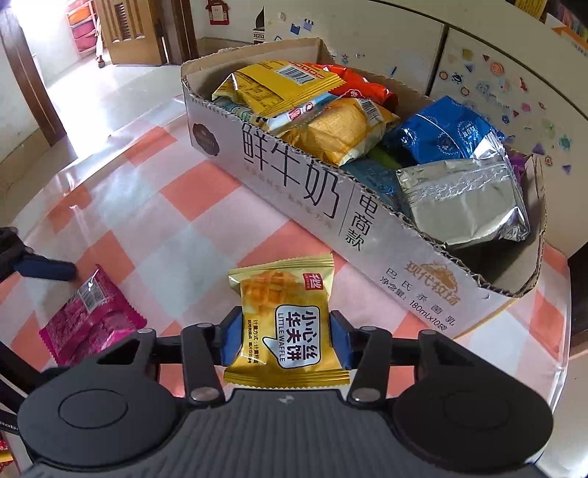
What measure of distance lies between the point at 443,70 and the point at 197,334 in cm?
31.5

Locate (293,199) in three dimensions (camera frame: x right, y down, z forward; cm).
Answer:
(0.5, -3.5, 18.0)

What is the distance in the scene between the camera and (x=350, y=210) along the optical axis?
0.480 feet

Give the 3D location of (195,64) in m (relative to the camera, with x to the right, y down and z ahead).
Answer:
(-0.078, -0.160, 0.184)

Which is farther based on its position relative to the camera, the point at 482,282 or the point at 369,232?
the point at 369,232

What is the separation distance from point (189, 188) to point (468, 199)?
0.702 ft

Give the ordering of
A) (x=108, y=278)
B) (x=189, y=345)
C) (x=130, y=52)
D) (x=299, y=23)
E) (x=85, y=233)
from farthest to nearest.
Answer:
(x=130, y=52) > (x=299, y=23) > (x=85, y=233) > (x=108, y=278) > (x=189, y=345)

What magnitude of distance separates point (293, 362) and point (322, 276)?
51mm

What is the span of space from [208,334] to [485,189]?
0.17 meters

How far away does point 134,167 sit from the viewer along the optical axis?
24.3 cm

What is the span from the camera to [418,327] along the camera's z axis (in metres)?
0.16

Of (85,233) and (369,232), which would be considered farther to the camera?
(85,233)

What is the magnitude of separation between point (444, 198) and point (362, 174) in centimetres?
6.7

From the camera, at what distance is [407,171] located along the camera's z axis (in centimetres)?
15.9

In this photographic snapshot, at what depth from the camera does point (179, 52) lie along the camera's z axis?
3.351ft

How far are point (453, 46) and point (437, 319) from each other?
0.26 metres

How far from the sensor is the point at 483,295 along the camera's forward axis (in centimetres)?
10.9

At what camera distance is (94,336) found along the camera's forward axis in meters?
0.14

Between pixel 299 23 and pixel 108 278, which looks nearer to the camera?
pixel 108 278

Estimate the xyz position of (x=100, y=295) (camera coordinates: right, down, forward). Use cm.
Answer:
(-12.8, 3.0, 15.5)

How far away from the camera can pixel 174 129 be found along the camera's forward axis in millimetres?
275

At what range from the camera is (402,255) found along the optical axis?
0.14 m

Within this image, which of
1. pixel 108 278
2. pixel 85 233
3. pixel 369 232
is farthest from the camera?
pixel 85 233
